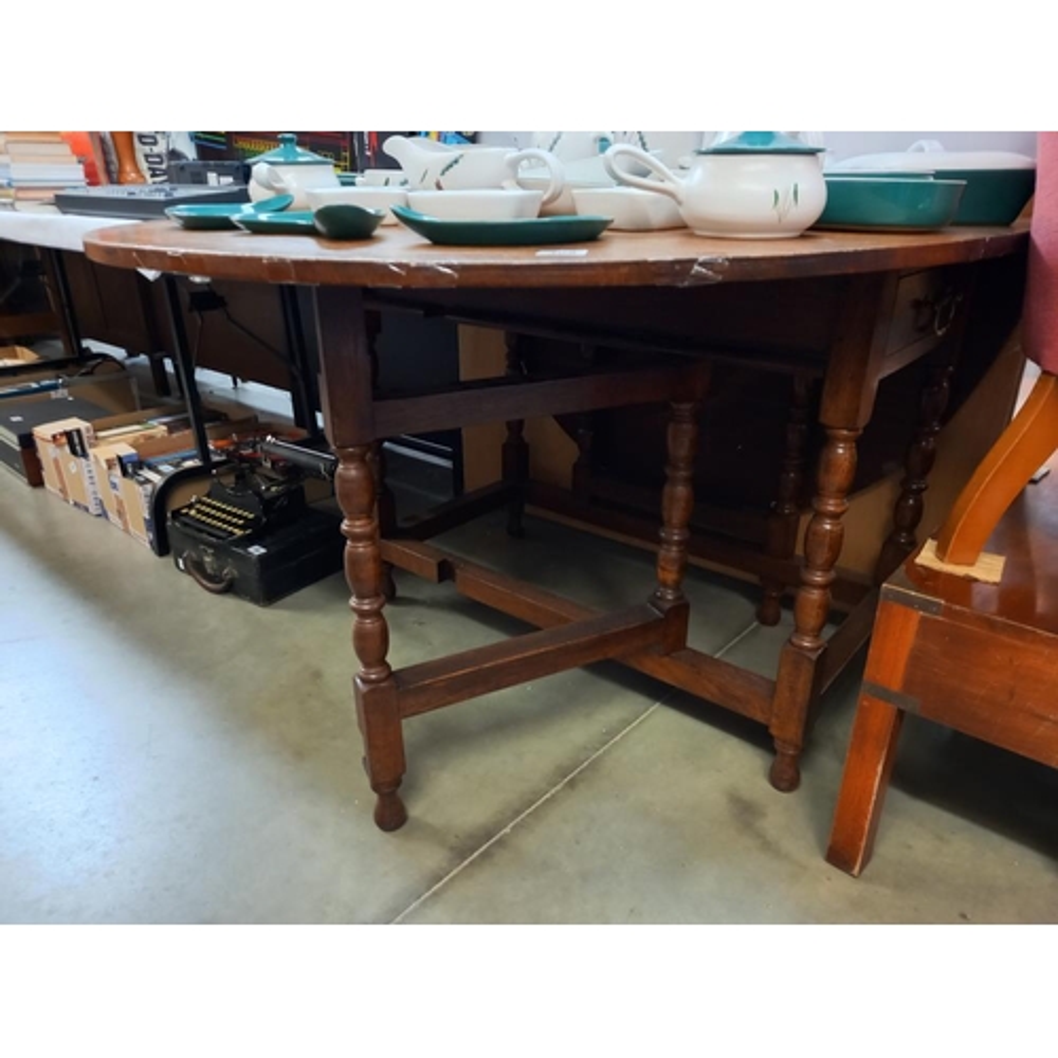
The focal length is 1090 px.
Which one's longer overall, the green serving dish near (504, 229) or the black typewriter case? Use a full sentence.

By real-world size, the winner out of the green serving dish near (504, 229) and the black typewriter case is the black typewriter case.

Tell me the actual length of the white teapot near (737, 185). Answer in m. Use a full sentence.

The longest visible dimension of the white teapot near (737, 185) is 0.23m.

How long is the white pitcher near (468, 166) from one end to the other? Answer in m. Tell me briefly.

The length of the white pitcher near (468, 166) is about 0.24m.

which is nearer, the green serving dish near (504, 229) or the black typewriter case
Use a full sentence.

For the green serving dish near (504, 229) versus the black typewriter case, closer to the camera is the green serving dish.

